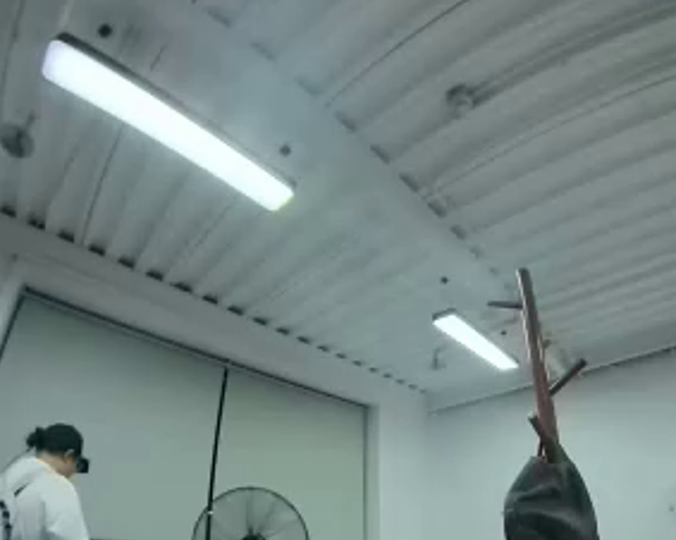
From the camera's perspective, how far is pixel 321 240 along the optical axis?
3.141m

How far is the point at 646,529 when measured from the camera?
7.863ft

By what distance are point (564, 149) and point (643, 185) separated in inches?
30.44

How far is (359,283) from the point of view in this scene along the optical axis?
3.540 metres

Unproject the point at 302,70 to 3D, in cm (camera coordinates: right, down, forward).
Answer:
(-22.9, -113.6, 210.2)

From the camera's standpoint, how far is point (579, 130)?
6.786ft

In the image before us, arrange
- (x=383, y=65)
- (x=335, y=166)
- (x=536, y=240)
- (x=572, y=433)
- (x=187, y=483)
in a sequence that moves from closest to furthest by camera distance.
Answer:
(x=383, y=65) < (x=335, y=166) < (x=536, y=240) < (x=187, y=483) < (x=572, y=433)

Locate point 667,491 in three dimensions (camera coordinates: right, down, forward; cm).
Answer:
(371.3, 228.8, 245.9)

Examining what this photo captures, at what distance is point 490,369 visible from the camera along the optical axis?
486.5cm

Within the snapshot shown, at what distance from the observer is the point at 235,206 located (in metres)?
2.913

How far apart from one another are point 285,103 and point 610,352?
15.068 feet

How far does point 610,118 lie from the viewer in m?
1.946

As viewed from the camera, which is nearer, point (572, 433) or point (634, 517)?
point (634, 517)

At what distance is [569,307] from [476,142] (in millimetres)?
2344

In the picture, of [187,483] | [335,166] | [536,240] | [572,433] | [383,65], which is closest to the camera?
[383,65]

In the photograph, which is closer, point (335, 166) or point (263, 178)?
point (263, 178)

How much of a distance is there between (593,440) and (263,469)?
4.214 metres

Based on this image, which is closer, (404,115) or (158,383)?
(404,115)

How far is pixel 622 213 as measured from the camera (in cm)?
246.2

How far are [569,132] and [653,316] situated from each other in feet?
9.735

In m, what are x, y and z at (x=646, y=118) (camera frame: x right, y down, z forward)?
(1.873, -1.142, 1.865)

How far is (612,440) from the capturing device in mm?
3280

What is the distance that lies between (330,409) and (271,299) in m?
1.902
